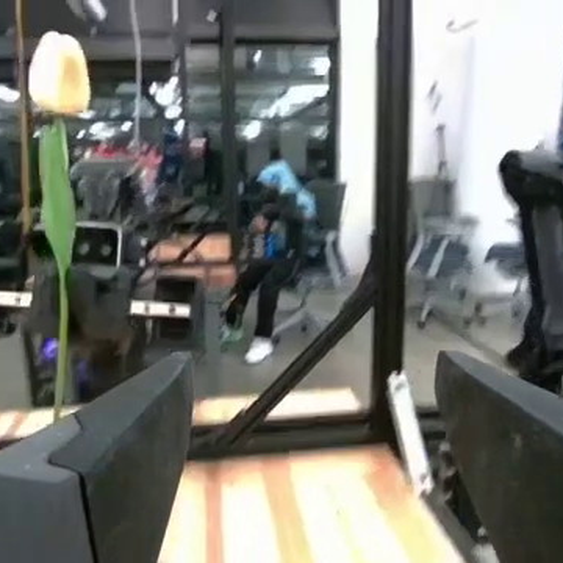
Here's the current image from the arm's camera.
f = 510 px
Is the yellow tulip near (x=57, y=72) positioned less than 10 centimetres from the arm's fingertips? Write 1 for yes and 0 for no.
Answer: 0
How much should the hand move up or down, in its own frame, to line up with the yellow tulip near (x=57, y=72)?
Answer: up: 7.2 centimetres
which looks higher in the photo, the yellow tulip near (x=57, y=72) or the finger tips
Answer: the yellow tulip near (x=57, y=72)
